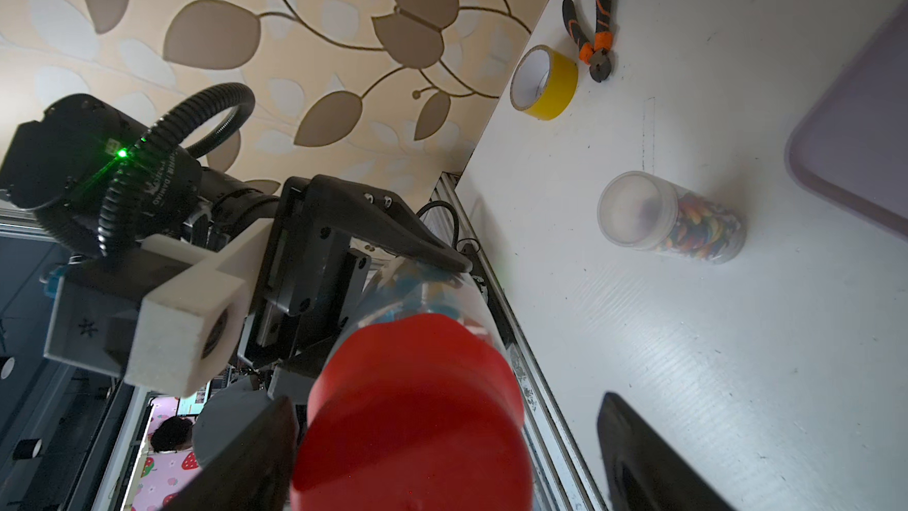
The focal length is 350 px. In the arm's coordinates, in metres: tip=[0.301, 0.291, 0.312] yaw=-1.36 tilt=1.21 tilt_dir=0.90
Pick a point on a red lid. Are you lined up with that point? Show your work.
Red lid: at (413, 455)
Where the gripper would land, going straight down: (439, 417)
Error right in the picture: about 0.006 m (measured in the arm's xy plane; from this camera angle, the point appears left of the landing spot)
Error up in the picture: about -0.006 m
Picture right, in the arm's axes = (cos(yaw), sin(yaw)) = (cos(-1.36), sin(-1.36)) = (0.209, -0.978)
Picture up, in the arm's axes = (-sin(yaw), cos(yaw)) = (0.978, 0.209)
Move = error right * picture right + error up * picture up = 0.006 * (0.209, -0.978) + (-0.006) * (0.978, 0.209) = (-0.005, -0.007) m
Target = tip + move = (0.301, 0.291) + (-0.005, -0.007) = (0.296, 0.284) m
Distance to move = sqrt((-0.005)^2 + (-0.007)^2) = 0.009 m
Lined up (within 0.02 m)? 0.009 < 0.02, so yes
